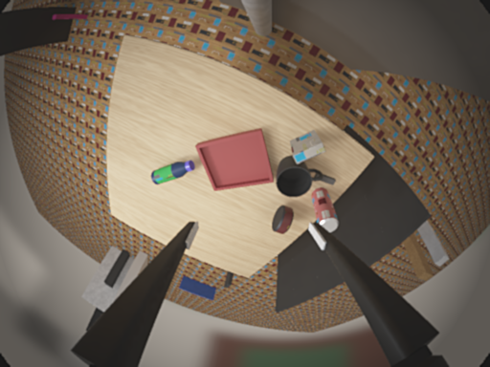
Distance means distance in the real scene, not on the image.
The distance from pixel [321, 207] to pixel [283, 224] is 4.5 inches.
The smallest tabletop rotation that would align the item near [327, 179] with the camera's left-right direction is 15 deg.
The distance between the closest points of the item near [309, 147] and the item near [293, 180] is 0.6 inches.
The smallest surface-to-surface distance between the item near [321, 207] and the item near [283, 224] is 2.4 inches.
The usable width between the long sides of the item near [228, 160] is 5.2 inches.
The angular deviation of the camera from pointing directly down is 35 deg.
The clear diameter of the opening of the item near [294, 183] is 3.3 inches.
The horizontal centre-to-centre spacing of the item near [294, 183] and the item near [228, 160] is 6.0 inches.
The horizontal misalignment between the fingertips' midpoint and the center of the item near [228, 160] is 6.0 inches.
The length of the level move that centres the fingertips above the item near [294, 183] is 6.3 inches.
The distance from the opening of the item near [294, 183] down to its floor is 2.8 inches.
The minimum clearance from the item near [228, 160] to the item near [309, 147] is 2.4 inches.
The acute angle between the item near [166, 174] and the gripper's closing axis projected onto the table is 22 deg.
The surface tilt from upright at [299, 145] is 0 deg.
